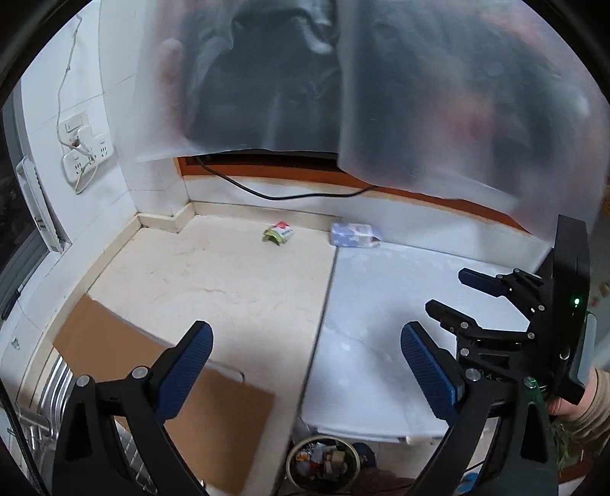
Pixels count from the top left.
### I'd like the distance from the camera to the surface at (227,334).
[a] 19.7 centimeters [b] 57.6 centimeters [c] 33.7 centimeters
c

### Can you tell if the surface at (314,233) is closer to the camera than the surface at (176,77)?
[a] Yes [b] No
b

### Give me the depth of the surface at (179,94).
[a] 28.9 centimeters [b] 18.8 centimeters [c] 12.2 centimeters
a

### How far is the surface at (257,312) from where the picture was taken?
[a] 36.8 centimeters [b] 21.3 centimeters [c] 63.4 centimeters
a

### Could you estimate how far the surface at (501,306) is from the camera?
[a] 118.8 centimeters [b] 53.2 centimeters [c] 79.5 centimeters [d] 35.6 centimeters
d

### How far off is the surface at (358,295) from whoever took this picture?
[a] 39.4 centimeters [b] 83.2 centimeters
a

